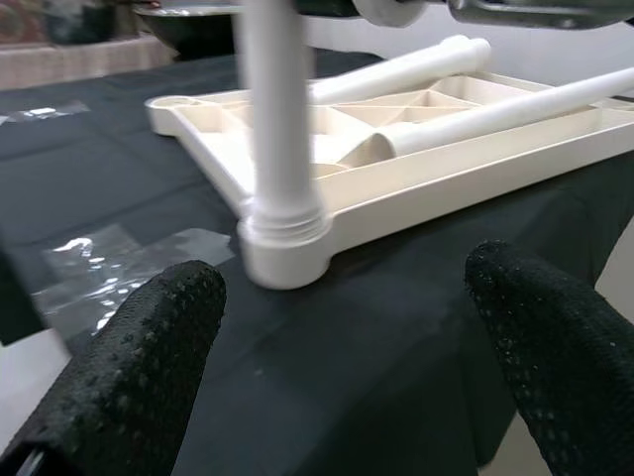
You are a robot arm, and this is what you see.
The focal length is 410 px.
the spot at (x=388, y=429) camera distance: 185 mm
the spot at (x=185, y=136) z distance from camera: 421 mm
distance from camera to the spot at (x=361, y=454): 175 mm
